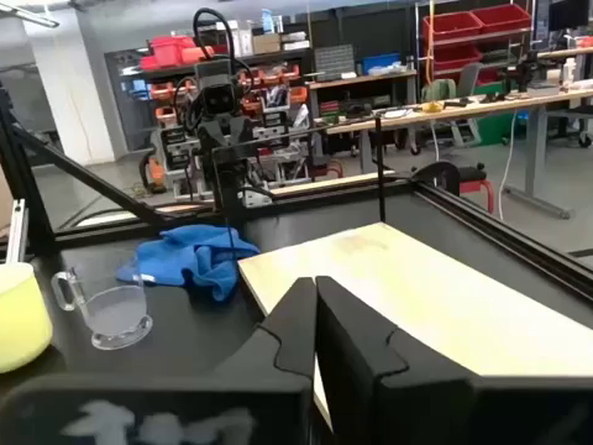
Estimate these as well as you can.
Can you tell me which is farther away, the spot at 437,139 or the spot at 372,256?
the spot at 437,139

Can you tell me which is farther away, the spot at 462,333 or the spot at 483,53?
the spot at 483,53

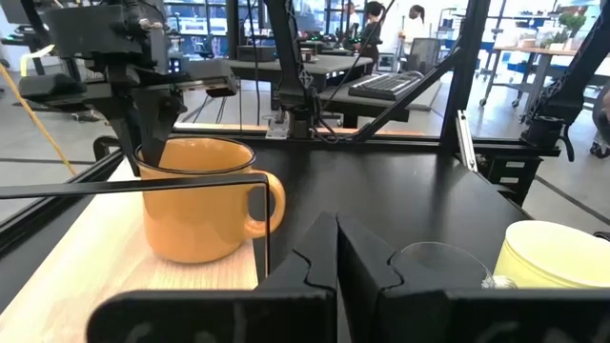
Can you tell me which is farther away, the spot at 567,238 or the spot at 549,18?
the spot at 549,18

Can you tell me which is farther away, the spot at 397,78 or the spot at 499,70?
the spot at 499,70

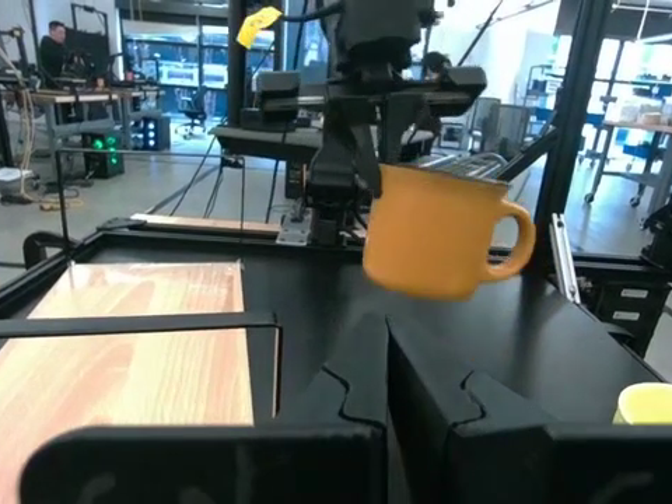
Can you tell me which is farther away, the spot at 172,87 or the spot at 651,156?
the spot at 172,87

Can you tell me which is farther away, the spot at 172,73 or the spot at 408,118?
the spot at 172,73

